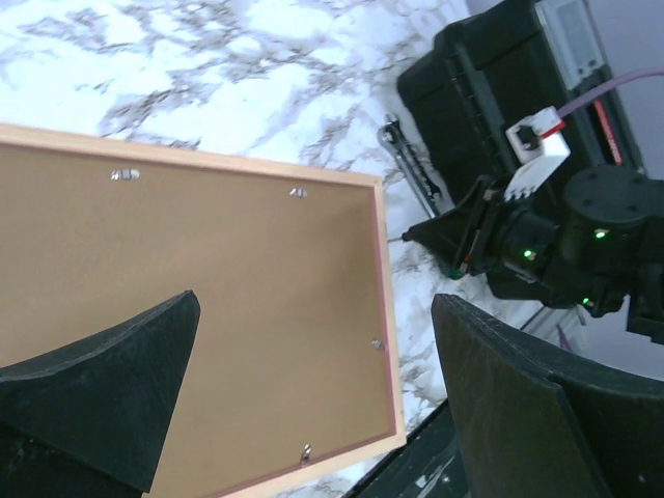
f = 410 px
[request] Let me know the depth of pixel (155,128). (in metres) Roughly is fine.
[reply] around 0.39 meters
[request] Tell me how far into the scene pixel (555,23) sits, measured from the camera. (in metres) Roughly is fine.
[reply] around 0.46 meters
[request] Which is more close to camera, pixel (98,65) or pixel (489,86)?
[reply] pixel (98,65)
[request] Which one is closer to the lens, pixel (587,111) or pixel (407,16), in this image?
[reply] pixel (587,111)
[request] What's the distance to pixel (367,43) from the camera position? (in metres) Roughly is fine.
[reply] around 0.57 meters
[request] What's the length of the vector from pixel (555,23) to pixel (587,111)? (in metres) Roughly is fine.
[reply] around 0.11 meters
